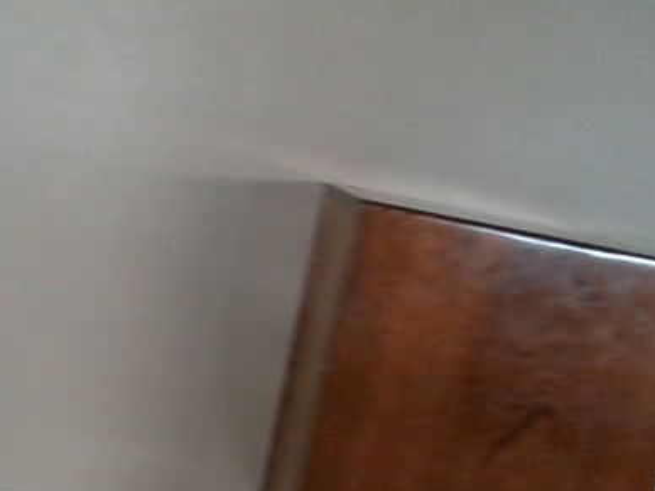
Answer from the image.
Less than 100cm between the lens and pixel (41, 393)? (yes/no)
yes

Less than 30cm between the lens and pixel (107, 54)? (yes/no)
no

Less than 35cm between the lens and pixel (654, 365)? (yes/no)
no

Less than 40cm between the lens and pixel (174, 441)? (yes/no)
no

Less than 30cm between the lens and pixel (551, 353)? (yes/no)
no

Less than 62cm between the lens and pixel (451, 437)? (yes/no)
yes

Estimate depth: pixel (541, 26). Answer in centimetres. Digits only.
63.8

